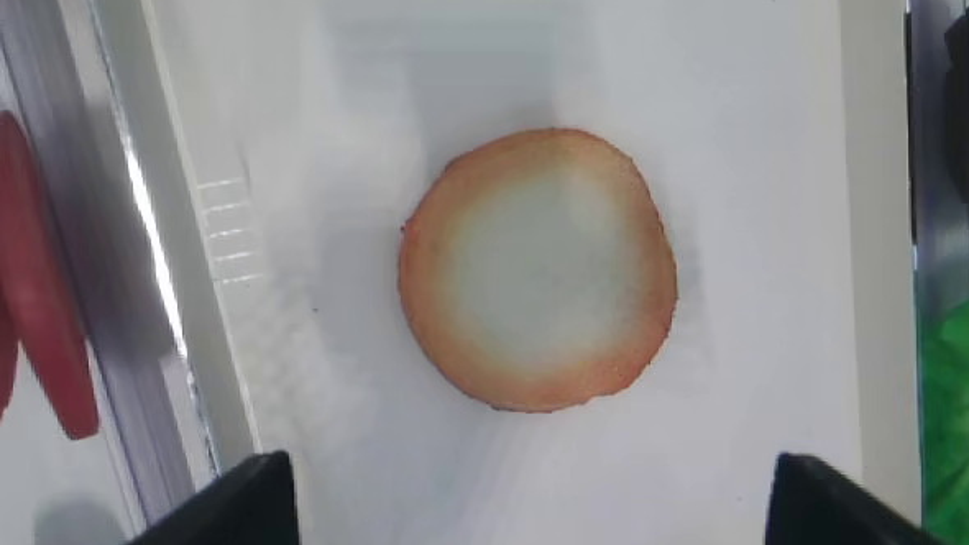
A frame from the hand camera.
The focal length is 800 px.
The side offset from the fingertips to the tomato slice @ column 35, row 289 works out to 110 millimetres to the left.
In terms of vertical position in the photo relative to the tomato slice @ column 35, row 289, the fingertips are further down.
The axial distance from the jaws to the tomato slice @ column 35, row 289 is 68 millimetres.
